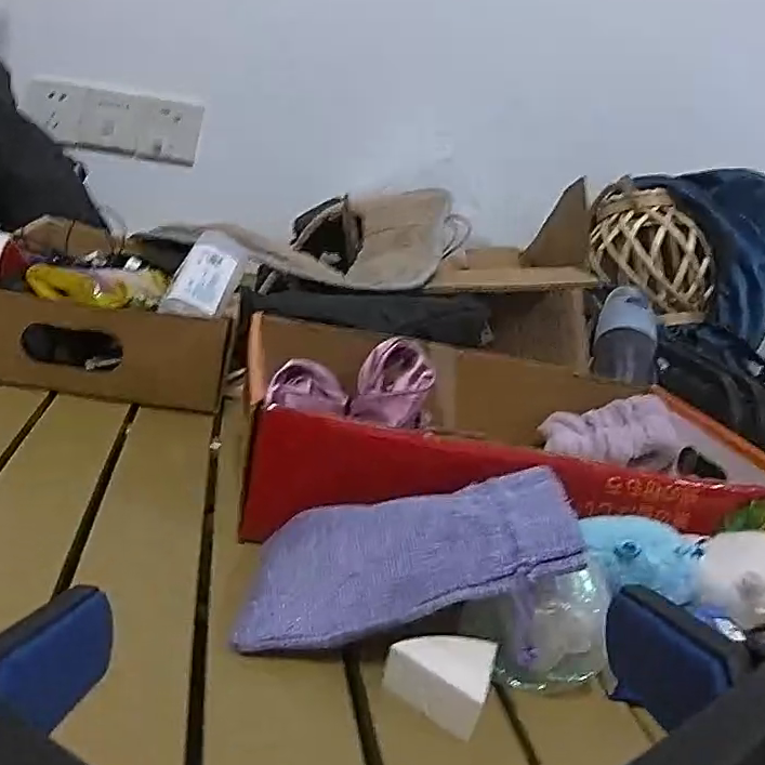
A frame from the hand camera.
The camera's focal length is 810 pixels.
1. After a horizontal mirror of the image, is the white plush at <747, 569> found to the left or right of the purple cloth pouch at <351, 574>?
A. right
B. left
B
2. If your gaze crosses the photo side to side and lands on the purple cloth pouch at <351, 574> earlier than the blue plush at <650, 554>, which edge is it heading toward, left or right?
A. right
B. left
A
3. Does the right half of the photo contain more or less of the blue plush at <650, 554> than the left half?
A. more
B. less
A
